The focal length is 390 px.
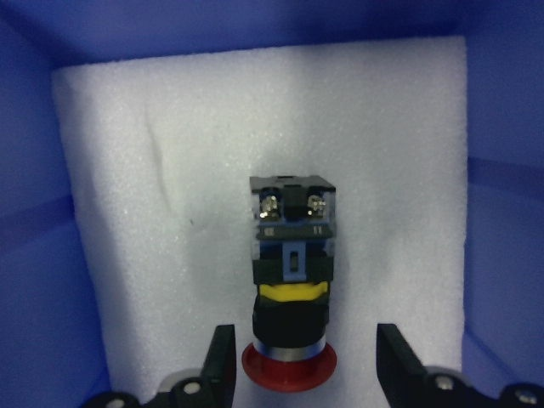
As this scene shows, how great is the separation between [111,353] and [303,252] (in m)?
0.11

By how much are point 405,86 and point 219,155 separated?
0.272 feet

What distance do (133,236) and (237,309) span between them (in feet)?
0.18

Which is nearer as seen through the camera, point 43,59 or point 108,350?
point 43,59

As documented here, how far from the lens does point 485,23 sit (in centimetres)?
14.8

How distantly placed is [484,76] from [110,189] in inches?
6.23

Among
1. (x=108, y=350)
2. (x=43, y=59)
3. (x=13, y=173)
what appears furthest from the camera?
(x=108, y=350)

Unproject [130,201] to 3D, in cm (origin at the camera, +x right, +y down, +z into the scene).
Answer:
(-6.1, -0.2, 16.8)

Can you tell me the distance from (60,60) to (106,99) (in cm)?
2.3

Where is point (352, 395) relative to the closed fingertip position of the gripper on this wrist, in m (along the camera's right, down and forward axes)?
(0.025, 0.034, 0.030)

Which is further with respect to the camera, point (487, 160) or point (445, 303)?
point (445, 303)

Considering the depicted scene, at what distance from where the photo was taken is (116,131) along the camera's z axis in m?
0.16

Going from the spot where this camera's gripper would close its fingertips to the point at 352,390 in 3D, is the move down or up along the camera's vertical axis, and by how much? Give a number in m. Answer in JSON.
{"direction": "down", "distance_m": 0.032}

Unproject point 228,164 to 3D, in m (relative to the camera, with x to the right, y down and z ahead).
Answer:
(-0.020, -0.017, 0.167)

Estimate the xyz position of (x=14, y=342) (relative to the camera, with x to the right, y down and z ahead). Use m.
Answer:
(-0.085, 0.045, 0.128)

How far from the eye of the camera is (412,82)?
0.541ft

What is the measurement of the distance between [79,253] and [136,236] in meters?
0.03

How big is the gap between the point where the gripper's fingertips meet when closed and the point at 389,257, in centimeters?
5.5

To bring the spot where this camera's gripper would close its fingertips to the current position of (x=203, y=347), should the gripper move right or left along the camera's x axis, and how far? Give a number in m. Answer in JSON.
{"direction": "left", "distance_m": 0.045}

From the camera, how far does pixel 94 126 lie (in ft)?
0.54

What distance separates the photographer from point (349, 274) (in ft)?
0.58

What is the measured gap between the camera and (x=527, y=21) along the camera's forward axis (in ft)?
0.42

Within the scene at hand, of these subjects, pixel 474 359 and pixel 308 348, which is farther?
pixel 474 359

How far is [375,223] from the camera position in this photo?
175mm

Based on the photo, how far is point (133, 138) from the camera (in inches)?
6.46

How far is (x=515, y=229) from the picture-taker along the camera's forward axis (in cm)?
14.7

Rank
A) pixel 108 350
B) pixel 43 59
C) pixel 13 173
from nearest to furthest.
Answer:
pixel 13 173 → pixel 43 59 → pixel 108 350
